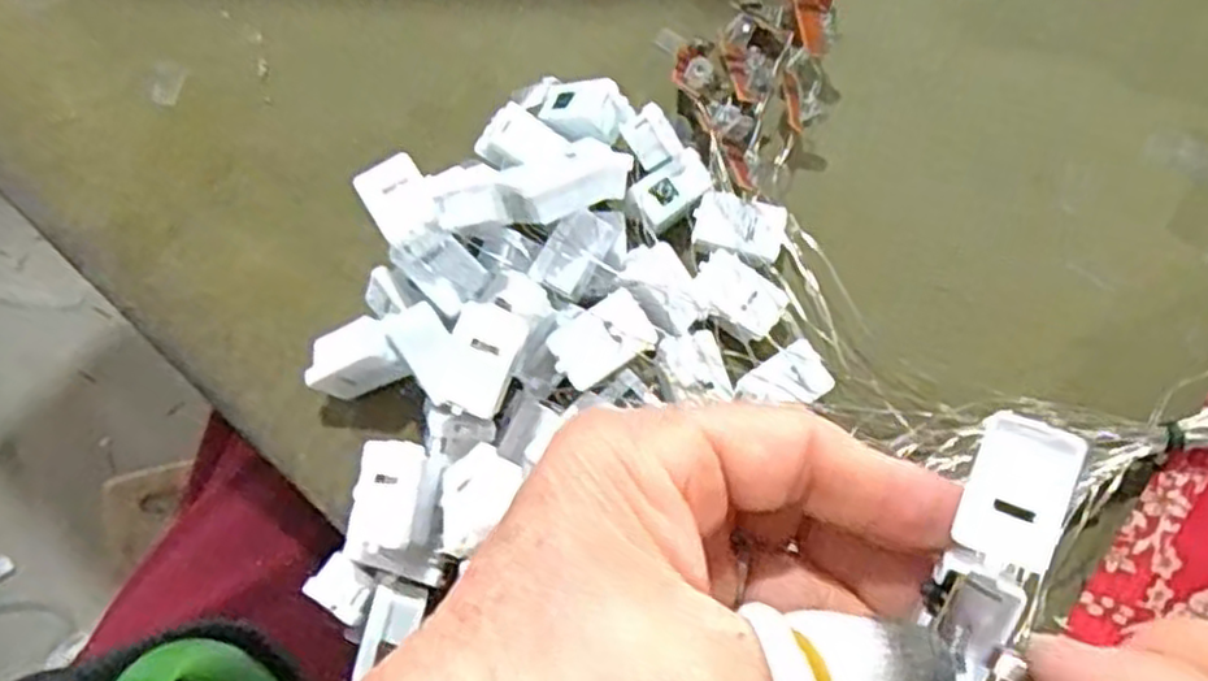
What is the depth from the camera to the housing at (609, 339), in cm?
24.5
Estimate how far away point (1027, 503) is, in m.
0.170
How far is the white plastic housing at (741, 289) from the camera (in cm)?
26.9
